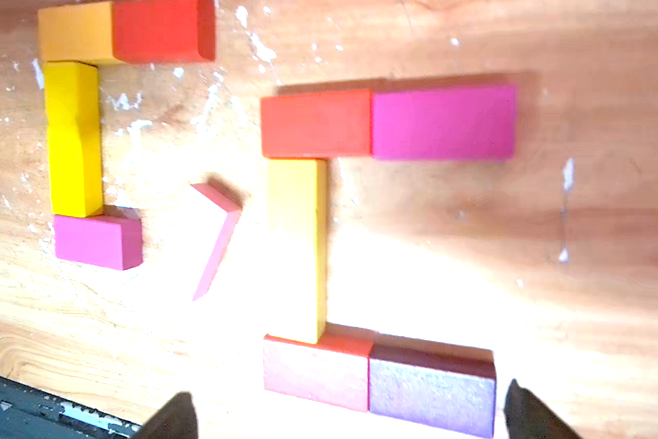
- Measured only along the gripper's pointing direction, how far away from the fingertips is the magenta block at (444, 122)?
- 8.8 cm
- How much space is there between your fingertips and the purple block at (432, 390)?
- 8.5 cm
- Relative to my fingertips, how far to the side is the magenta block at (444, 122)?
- right: 3.8 cm
